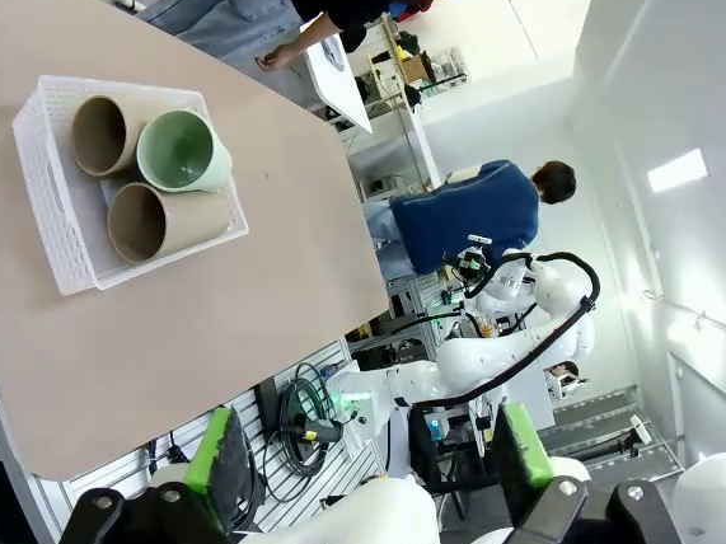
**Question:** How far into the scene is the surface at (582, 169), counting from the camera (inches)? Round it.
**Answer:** 196 inches

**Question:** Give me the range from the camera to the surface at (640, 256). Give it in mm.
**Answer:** 4153 millimeters

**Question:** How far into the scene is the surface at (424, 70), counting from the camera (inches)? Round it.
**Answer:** 158 inches

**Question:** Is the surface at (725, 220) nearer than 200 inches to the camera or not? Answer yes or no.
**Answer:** Yes

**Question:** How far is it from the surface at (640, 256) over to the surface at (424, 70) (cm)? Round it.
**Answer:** 286 centimeters

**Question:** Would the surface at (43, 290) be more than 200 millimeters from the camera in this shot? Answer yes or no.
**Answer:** Yes

